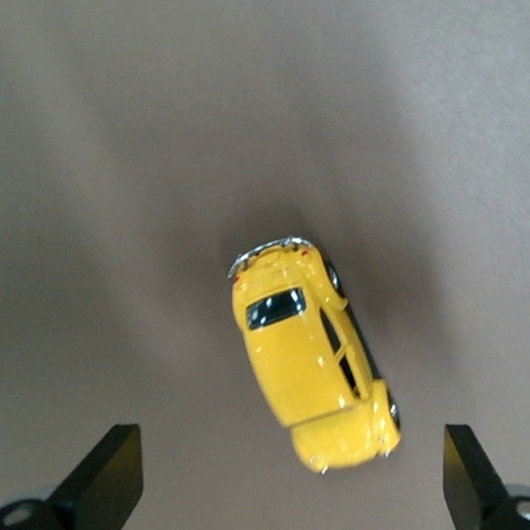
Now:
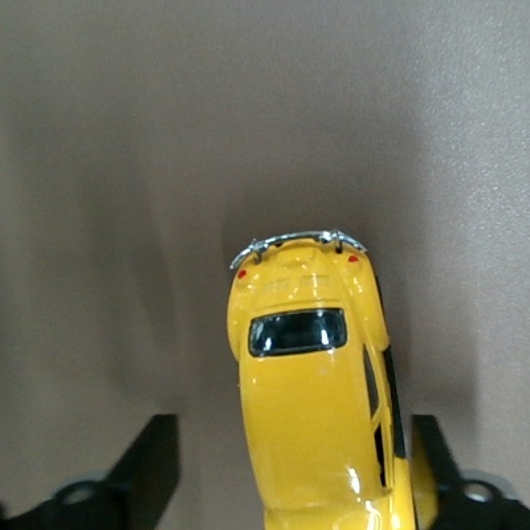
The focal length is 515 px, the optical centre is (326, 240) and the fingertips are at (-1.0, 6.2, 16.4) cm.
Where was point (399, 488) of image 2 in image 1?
[378, 395]
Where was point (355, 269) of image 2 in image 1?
[307, 259]
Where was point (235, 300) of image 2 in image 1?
[235, 298]
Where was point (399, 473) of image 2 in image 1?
[376, 386]
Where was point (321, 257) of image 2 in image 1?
[284, 256]
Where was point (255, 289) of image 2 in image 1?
[246, 287]
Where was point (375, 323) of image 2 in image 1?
[327, 291]
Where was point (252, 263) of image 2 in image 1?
[242, 270]
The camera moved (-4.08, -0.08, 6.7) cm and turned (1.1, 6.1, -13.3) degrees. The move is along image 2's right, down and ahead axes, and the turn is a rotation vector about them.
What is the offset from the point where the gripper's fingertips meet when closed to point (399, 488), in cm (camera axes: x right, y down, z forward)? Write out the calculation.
Same point in image 1: (378, 395)
Lens distortion: small
With the camera's turn undone = (378, 395) rotated by (-1.1, -6.1, 13.3) degrees = (285, 407)
Disparity in x = 285 − 399 = -114 px
Pixels from centre = 285 − 326 = -41 px
Depth = (focal length × move right − pixels from centre × move ahead) ÷ disparity = (515 × (-4.08) − (-41) × 6.7) ÷ (-114) = (-2101.2 − (-274.7)) ÷ (-114) = -1826.5 ÷ (-114) = 16.0 cm
Right of the camera = (x − centre x) × depth ÷ focal length = (399 − 326) × 16.0 ÷ 515 = 2.3 cm
Down from the camera = (y − centre y) × depth ÷ focal length = (488 − 240) × 16.0 ÷ 515 = 7.7 cm
Offset = (right, down, depth) − fingertips = (2.3, 7.7, 16.0) − (-1.0, 6.2, 16.4) = (3.3, 1.5, -0.4) cm
Between the fingers? maybe
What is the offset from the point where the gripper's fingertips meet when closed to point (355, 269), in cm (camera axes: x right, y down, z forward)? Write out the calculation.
Same point in image 1: (307, 259)
Lens distortion: small
With the camera's turn undone = (307, 259) rotated by (-1.1, -6.1, 13.3) degrees = (247, 258)
Disparity in x = 247 − 355 = -108 px
Pixels from centre = 247 − 326 = -79 px
Depth = (focal length × move right − pixels from centre × move ahead) ÷ disparity = (515 × (-4.08) − (-79) × 6.7) ÷ (-108) = (-2101.2 − (-529.3)) ÷ (-108) = -1571.9 ÷ (-108) = 14.6 cm
Right of the camera = (x − centre x) × depth ÷ focal length = (355 − 326) × 14.6 ÷ 515 = 0.8 cm
Down from the camera = (y − centre y) × depth ÷ focal length = (269 − 240) × 14.6 ÷ 515 = 0.8 cm
Offset = (right, down, depth) − fingertips = (0.8, 0.8, 14.6) − (-1.0, 6.2, 16.4) = (1.8, -5.4, -1.8) cm
Between the fingers? no
